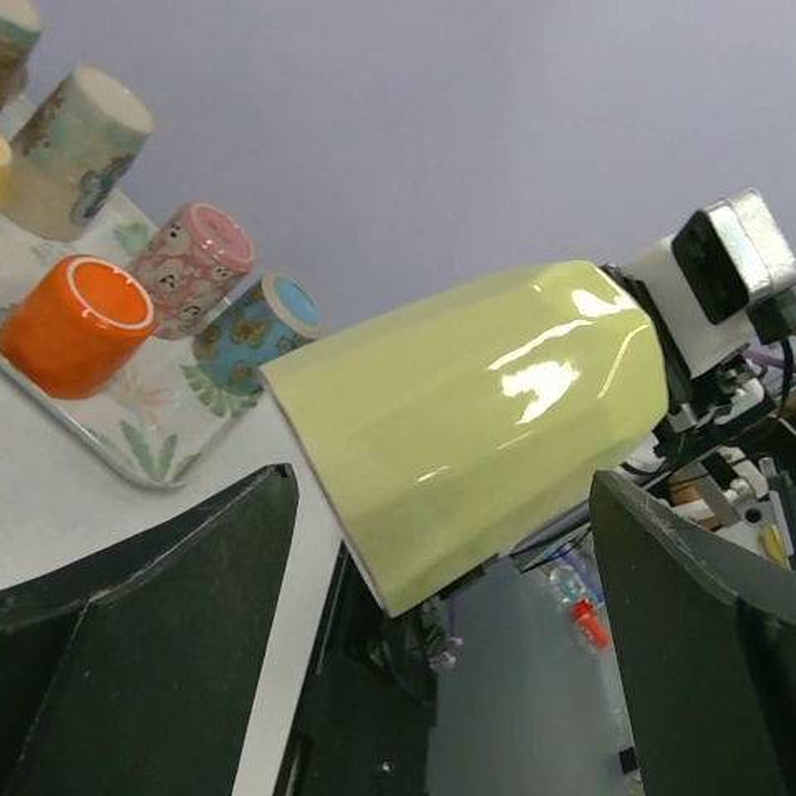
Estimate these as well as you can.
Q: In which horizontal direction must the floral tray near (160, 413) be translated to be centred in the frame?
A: right
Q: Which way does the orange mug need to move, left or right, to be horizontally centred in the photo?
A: right
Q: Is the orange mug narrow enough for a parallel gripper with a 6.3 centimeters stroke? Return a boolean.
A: False
